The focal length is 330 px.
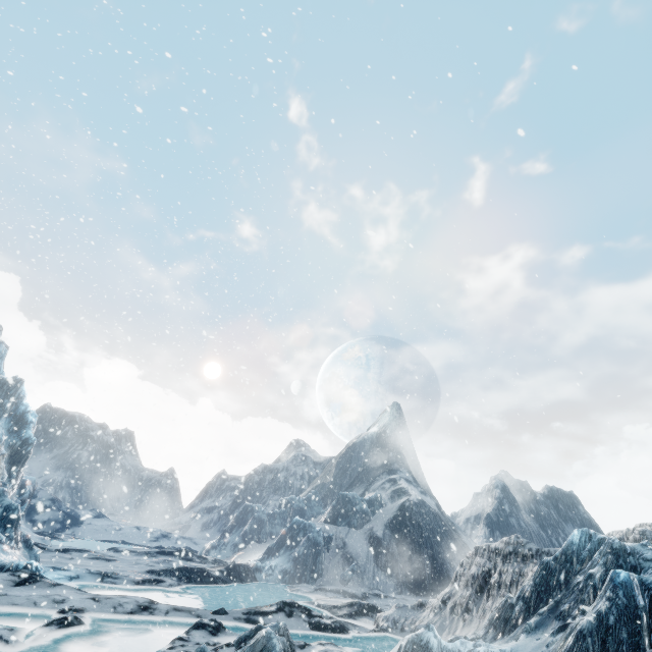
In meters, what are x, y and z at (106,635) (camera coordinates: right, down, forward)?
(-7.86, 11.07, 11.67)

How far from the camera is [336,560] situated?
36.5 m

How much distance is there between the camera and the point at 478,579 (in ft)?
59.3

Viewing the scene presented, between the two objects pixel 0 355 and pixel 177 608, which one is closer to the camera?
pixel 177 608

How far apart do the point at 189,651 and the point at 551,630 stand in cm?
1179

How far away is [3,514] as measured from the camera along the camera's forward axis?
20219 millimetres

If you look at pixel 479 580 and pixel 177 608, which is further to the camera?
pixel 479 580

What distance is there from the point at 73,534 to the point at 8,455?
31.0m

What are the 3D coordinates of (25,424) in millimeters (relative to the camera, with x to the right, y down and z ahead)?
(-33275, 10903, 36156)

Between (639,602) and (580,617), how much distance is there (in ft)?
5.81

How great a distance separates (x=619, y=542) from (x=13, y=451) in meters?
48.9

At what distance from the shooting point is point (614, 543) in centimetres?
1250

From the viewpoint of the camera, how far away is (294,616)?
16062mm

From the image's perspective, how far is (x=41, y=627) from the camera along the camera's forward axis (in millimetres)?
10758

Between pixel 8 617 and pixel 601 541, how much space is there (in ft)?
74.9

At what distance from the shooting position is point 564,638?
10047mm

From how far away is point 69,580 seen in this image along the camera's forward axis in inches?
731

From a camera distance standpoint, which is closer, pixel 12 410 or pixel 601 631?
pixel 601 631

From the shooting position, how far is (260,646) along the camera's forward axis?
29.3 feet

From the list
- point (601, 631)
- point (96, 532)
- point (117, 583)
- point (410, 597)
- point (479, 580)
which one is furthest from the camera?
point (96, 532)

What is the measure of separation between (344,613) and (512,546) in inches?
429

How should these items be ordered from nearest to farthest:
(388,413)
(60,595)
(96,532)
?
(60,595), (96,532), (388,413)

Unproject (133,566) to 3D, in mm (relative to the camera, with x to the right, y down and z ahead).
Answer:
(-15132, 18985, 25688)
